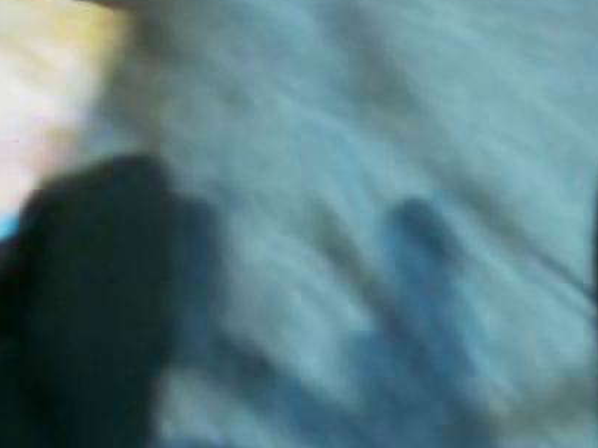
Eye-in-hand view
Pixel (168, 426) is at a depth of 20.9 cm.
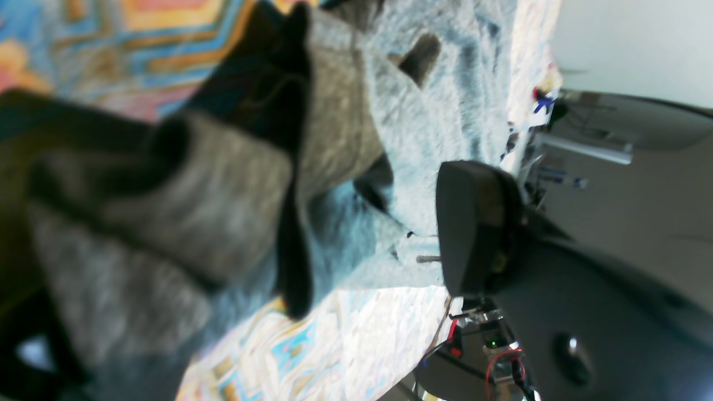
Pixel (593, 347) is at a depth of 5.9 cm.
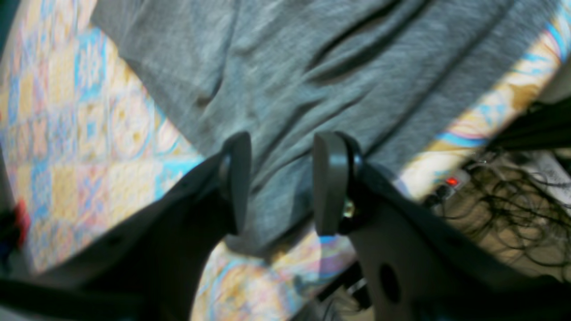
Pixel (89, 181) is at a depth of 31.5 cm.
